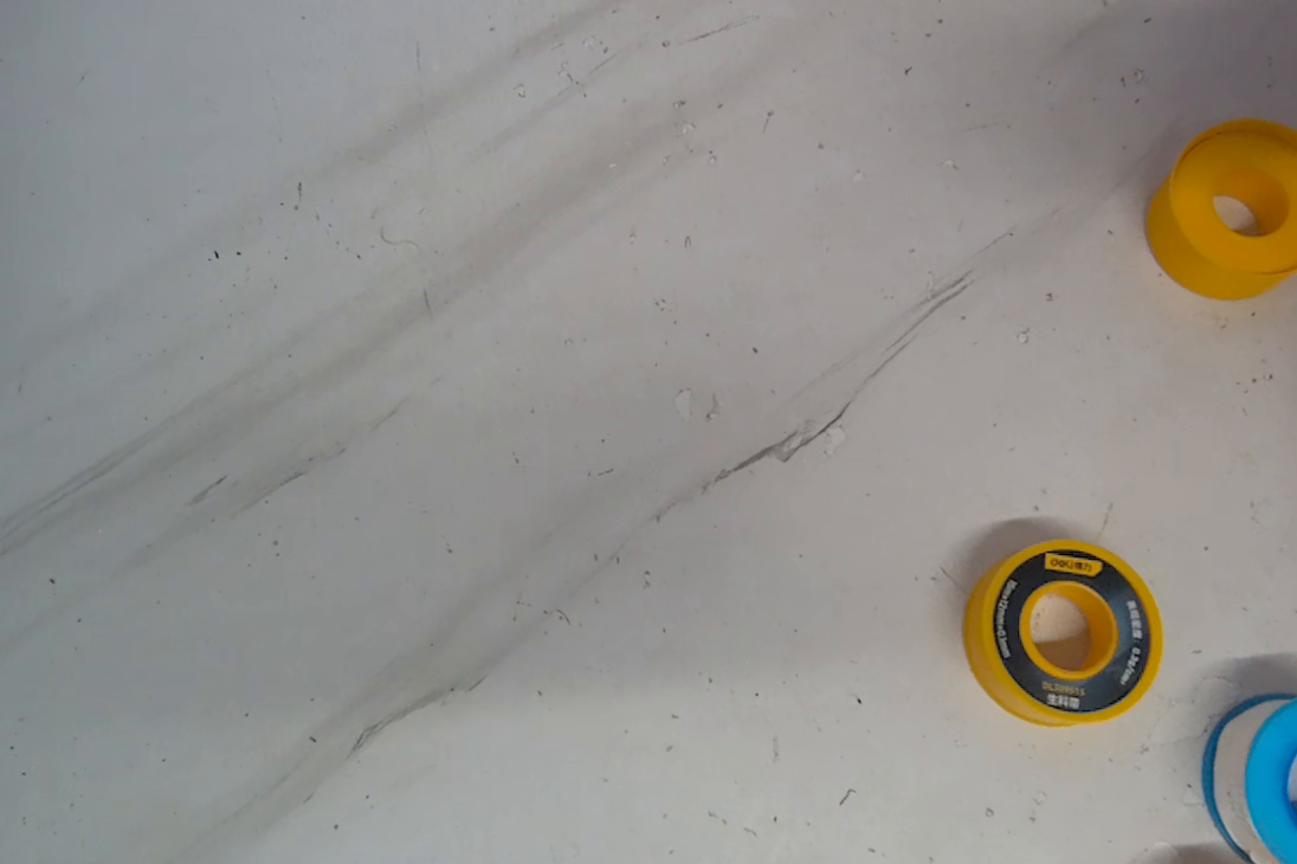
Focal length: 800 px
[INFO] the black-and-yellow sealing-tape spool at pixel (x=1049, y=694) width: 5.9 centimetres
[INFO] the black-and-yellow sealing-tape spool at pixel (x=1049, y=694) z distance from camera: 24.5 centimetres
